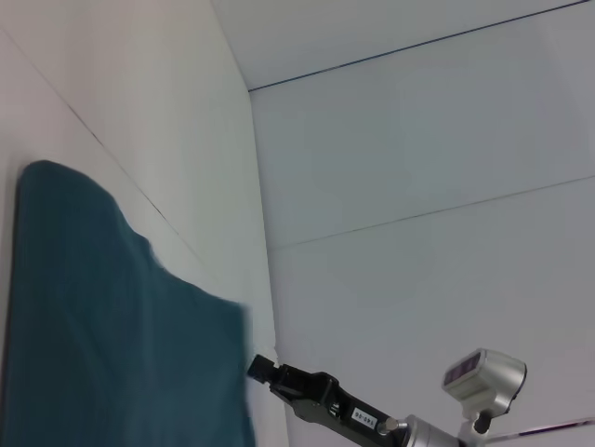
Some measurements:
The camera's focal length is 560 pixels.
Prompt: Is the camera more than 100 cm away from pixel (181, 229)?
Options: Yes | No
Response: No

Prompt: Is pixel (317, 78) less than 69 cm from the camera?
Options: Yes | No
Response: No

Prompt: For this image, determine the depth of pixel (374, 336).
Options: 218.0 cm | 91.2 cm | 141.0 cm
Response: 91.2 cm

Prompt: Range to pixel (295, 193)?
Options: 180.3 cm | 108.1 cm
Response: 108.1 cm

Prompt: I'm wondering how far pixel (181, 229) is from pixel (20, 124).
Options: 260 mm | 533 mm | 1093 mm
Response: 260 mm

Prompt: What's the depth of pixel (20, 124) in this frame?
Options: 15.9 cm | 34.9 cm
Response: 34.9 cm

